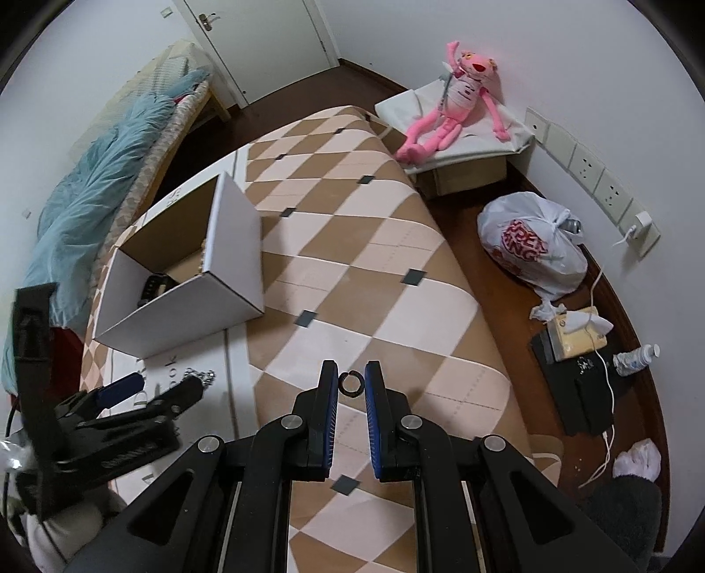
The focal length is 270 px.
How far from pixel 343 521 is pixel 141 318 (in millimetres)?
208

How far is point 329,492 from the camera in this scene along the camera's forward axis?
0.461ft

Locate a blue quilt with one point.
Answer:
(88, 207)

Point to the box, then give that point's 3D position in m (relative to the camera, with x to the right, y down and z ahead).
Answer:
(185, 304), at (-0.119, 0.004, 0.171)

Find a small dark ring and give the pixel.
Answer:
(350, 382)

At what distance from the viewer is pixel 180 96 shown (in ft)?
3.503

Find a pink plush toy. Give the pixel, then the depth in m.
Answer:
(458, 97), 0.547 m

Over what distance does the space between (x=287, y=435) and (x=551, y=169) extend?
769 mm

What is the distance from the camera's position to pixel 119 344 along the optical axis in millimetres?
192

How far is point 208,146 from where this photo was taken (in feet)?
5.170

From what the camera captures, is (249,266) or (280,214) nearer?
(249,266)

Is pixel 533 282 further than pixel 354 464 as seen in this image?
Yes

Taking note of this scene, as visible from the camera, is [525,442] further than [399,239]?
No

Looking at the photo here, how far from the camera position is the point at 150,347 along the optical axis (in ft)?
0.696

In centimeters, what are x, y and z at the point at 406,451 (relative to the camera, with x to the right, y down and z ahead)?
(1.6, 4.3, 6.8)

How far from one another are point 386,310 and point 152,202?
97.2cm

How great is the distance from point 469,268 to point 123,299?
699mm

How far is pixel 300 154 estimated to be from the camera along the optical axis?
0.991ft

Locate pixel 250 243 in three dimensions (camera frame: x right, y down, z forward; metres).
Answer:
(-0.088, -0.050, 0.225)

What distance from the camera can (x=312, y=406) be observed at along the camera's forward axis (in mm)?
86

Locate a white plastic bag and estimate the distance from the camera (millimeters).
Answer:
(528,251), 452 millimeters

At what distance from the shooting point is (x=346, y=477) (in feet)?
0.468
